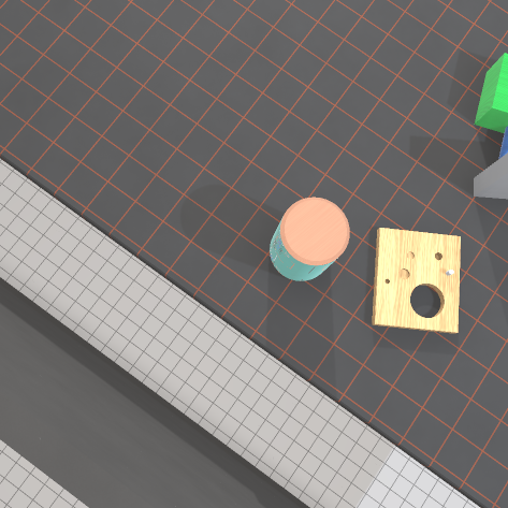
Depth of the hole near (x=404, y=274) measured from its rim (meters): 0.004
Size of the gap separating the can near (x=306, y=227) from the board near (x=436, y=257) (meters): 0.057
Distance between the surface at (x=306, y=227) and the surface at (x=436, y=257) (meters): 0.209
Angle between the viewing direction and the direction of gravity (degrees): 13
